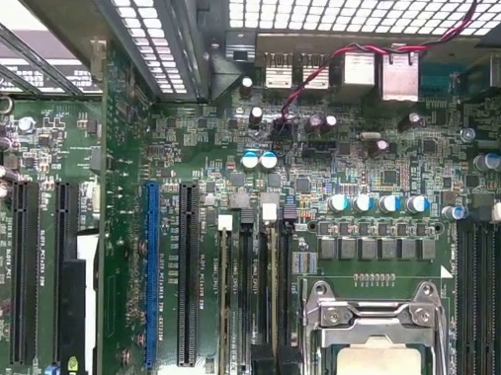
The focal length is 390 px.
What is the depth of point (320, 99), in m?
0.20
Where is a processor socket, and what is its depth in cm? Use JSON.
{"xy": [379, 349], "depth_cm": 19.5}
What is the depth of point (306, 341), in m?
0.20
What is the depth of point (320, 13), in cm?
15.3
